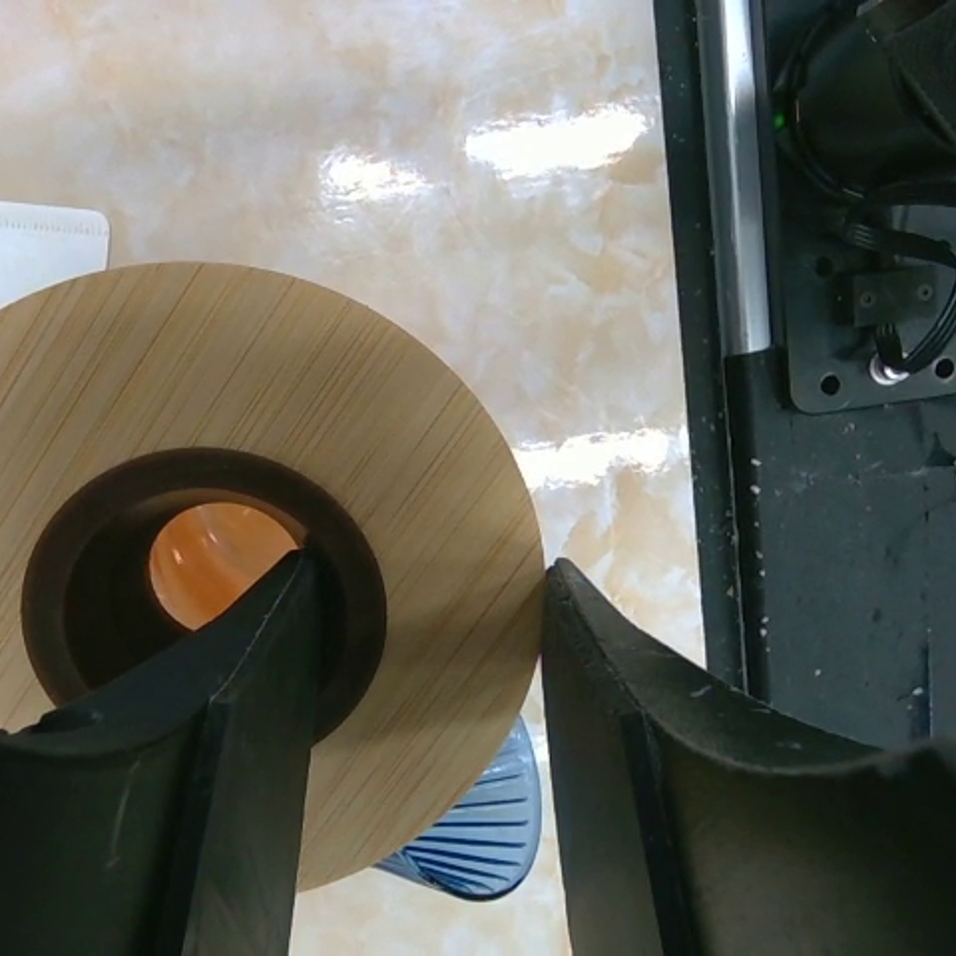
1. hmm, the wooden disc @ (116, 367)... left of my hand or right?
Left.
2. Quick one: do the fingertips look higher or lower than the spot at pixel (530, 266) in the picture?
Lower.
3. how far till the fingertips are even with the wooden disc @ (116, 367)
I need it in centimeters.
0.7 centimeters forward.
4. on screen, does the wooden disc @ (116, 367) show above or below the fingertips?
Above.
